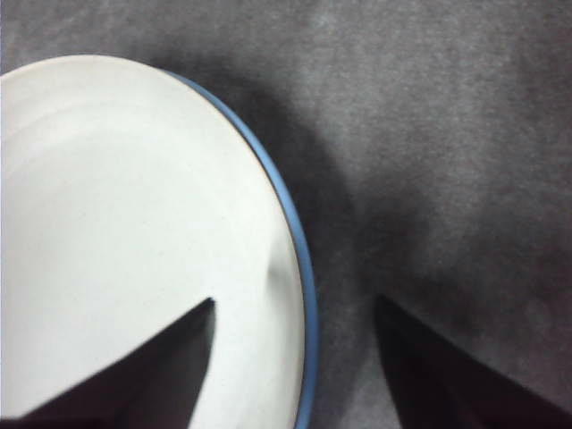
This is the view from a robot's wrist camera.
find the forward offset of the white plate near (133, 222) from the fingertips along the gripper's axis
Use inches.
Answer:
Around 2.1 inches.
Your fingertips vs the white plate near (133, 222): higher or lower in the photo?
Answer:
Lower.
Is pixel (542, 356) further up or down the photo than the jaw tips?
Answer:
Down.
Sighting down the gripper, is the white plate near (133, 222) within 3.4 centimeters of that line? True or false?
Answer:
False.
